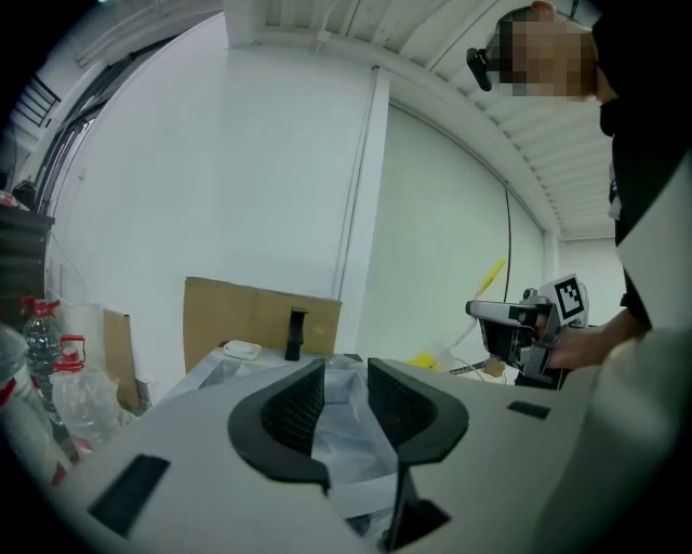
Prompt: Can you tell how far the surface at (340, 184) is from the camera? Report lengths in metres.
Response: The camera is 0.663m from the surface at (340, 184).

Prompt: depth of the surface at (450, 318)
Report lengths in metres.
Response: I'd estimate 1.078m.

Prompt: Less than 0.2m from the camera: is that where the surface at (264, 267) is? (yes/no)
Response: no

